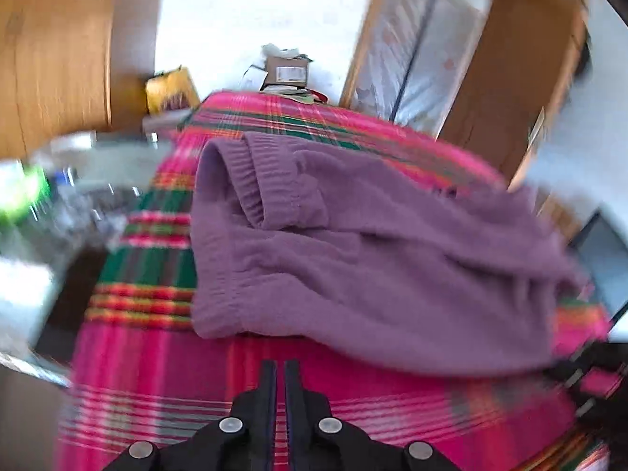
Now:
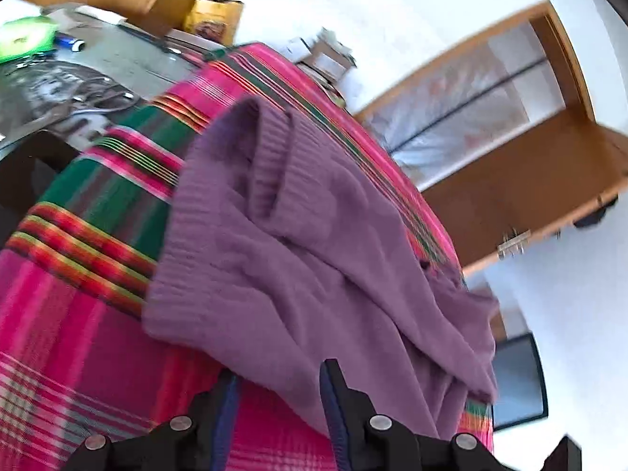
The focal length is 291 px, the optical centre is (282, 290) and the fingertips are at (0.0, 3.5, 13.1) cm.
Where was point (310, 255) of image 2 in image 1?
[322, 230]
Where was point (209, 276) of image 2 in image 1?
[235, 280]
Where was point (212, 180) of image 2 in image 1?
[214, 215]
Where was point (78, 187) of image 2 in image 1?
[121, 265]
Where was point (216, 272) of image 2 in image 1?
[239, 275]
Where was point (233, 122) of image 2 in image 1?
[213, 167]
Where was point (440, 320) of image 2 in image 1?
[480, 231]
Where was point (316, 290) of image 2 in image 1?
[338, 255]
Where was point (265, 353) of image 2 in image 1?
[308, 318]
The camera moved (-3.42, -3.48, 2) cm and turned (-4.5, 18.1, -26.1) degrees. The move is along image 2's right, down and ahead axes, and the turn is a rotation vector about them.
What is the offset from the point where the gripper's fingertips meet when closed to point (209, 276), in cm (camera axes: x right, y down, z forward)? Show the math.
In image 1: (235, 280)
Lens distortion: small
Corrected for the turn = (235, 280) rotated by (4.5, -18.1, 26.1) degrees = (151, 211)
Disparity in y = 211 - 276 = -65 px
Pixels from centre = 211 - 290 = -79 px
Depth = (focal length * move down - pixels from centre * move ahead) / disparity = (291 * (-3.48) - (-79) * 2) / (-65) = (-1012.68 - (-158)) / (-65) = -854.68 / (-65) = 13.1 cm
Right of the camera = (x - centre x) * depth / focal length = (209 - 282) * 13.1 / 291 = -3.3 cm
Down from the camera = (y - centre y) * depth / focal length = (276 - 290) * 13.1 / 291 = -0.6 cm
Offset = (right, down, depth) - fingertips = (-3.3, -0.6, 13.1) - (0.0, 3.5, 13.1) = (-3.3, -4.1, 0.0) cm
Is that point where the fingertips would close? no
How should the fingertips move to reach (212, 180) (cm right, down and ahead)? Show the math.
In image 1: (214, 215)
Lens distortion: small
Corrected for the turn = (214, 215) rotated by (4.5, -18.1, 26.1) degrees = (160, 132)
Disparity in x = 160 - 212 = -52 px
Pixels from centre = 160 - 282 = -122 px
Depth = (focal length * move right - pixels from centre * move ahead) / disparity = (291 * (-3.42) - (-122) * 2) / (-52) = (-995.22 - (-244)) / (-52) = -751.22 / (-52) = 14.4 cm
Right of the camera ~ -3.8 cm
Down from the camera ~ -5.9 cm
Offset = (right, down, depth) - fingertips = (-3.8, -5.9, 14.4) - (0.0, 3.5, 13.1) = (-3.8, -9.4, 1.3) cm
Is that point where the fingertips would close? no
